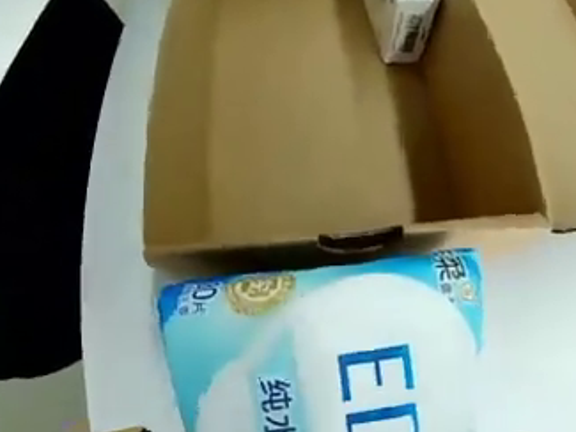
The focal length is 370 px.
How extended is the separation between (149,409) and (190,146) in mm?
156

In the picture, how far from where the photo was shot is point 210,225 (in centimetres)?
22.0

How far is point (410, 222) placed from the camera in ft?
0.697

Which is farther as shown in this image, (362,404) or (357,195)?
(357,195)

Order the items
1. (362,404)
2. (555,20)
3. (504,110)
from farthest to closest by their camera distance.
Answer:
1. (555,20)
2. (504,110)
3. (362,404)

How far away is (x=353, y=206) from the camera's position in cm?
21.8

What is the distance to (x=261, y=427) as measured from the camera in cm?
7.9

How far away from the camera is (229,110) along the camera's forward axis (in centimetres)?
24.5

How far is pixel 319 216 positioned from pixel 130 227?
0.400 feet

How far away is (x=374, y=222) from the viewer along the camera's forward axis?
0.214 metres

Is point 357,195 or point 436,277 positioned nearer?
point 436,277

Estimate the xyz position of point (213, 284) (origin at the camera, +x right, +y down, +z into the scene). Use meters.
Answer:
(-0.021, 0.019, 0.102)

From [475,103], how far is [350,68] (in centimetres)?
10.6

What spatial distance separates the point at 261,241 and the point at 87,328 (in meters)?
0.161

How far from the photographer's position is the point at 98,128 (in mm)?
258

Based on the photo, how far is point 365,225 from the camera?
214mm

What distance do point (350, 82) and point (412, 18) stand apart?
6.3 cm

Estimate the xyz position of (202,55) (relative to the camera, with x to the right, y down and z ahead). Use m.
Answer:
(-0.059, -0.111, 0.237)

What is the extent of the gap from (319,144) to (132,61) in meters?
0.180

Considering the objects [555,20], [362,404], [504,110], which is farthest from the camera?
[555,20]

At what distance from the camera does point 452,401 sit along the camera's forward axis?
0.077 metres

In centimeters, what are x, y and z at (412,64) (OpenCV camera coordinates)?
(8.7, -11.4, 24.9)

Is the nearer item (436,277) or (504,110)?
(436,277)
